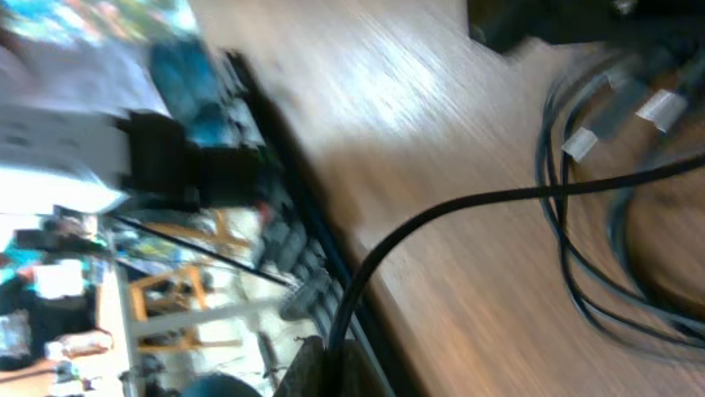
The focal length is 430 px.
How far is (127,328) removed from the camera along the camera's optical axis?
1316mm

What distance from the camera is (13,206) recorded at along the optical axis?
28.4 cm

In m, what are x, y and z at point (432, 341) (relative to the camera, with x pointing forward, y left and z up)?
(0.278, -0.052, -0.094)

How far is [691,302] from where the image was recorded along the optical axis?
0.17 metres

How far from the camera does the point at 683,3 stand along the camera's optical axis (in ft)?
0.47

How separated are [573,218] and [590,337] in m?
0.06

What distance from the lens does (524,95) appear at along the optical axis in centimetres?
22.3

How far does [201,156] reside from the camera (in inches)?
14.58

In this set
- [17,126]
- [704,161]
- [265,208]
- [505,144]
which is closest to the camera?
[704,161]

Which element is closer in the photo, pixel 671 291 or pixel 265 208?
pixel 671 291

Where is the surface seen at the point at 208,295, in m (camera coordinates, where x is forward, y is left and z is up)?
(2.733, 0.947, -0.638)

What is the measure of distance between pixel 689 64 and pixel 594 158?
0.05 meters

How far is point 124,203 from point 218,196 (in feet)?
0.26

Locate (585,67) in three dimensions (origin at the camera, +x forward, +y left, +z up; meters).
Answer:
(0.198, -0.107, 0.060)

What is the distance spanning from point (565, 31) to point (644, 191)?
8.7 centimetres

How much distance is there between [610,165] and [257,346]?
245.2 centimetres

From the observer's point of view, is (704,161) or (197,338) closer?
(704,161)

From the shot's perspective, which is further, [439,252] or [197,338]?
[197,338]

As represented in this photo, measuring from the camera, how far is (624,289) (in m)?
0.19

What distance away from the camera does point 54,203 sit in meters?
0.29

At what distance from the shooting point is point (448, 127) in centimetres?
26.3

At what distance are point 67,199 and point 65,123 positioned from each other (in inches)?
2.12

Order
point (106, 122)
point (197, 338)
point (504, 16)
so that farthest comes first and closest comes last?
point (197, 338)
point (106, 122)
point (504, 16)
